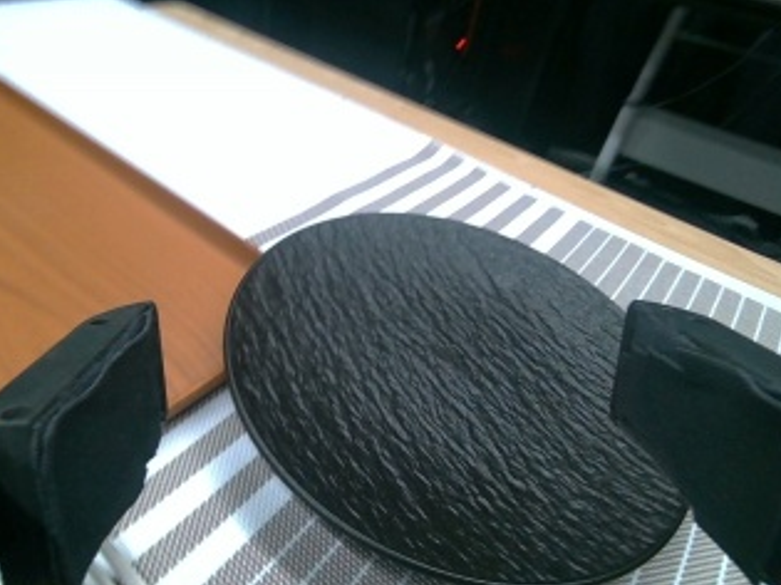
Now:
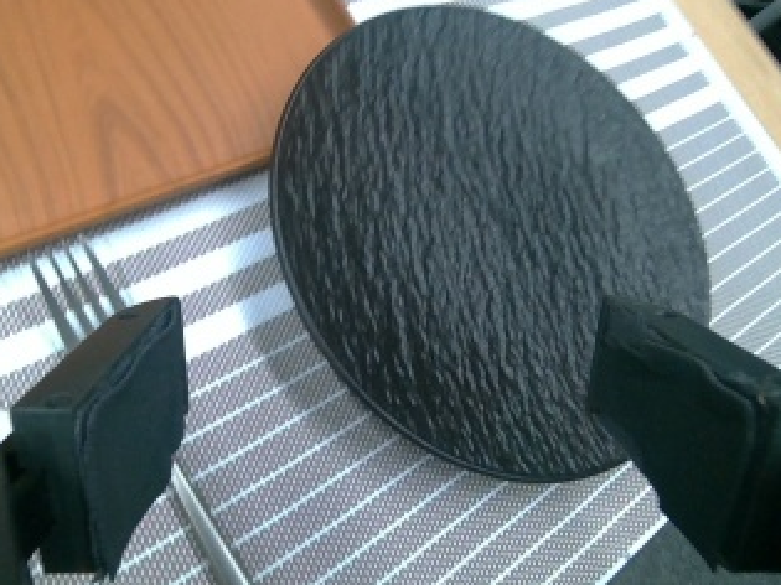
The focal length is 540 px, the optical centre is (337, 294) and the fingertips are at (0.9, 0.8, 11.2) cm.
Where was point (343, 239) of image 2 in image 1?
[312, 415]
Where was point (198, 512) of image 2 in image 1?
out of view
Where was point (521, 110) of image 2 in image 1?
[425, 271]
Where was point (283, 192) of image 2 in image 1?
[244, 390]
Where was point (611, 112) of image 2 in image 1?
[497, 249]
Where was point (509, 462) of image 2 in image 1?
[562, 570]
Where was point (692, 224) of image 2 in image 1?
[610, 304]
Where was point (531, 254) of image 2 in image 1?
[488, 375]
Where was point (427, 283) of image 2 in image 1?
[405, 430]
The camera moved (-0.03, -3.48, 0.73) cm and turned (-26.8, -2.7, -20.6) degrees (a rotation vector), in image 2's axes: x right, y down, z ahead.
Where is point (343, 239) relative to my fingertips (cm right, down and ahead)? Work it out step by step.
In image 1: (312, 415)
Lens distortion: small
With the camera's turn undone = (312, 415) rotated by (26.8, 2.7, 20.6) degrees = (342, 151)
Shift in y = 151 - 239 = -88 px
Pixels from centre = 151 - 294 = -143 px
Depth = (focal length * move down - pixels from centre * move ahead) / shift = (540 * (-3.48) - (-143) * 0.73) / (-88) = (-1879.2 - (-104.39)) / (-88) = -1774.81 / (-88) = 20.2 cm
Right of the camera = (x - centre x) * depth / focal length = (343 - 337) * 20.2 / 540 = 0.2 cm
Down from the camera = (y - centre y) * depth / focal length = (239 - 294) * 20.2 / 540 = -2.1 cm
Offset = (right, down, depth) - fingertips = (0.2, -2.1, 20.2) - (0.9, 0.8, 11.2) = (-0.7, -2.9, 9.0) cm
Is that point where the fingertips would close? no
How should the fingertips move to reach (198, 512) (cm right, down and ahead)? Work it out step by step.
In image 1: out of view, so can't triangulate
Estimated depth: about 17.7 cm
Right of the camera = (x - centre x) * depth / focal length = (198 - 337) * 17.7 / 540 = -4.6 cm
Down from the camera = (y - centre y) * depth / focal length = (512 - 294) * 17.7 / 540 = 7.1 cm
Offset = (right, down, depth) - fingertips = (-4.6, 7.1, 17.7) - (0.9, 0.8, 11.2) = (-5.5, 6.3, 6.5) cm
Is that point where the fingertips would close? no
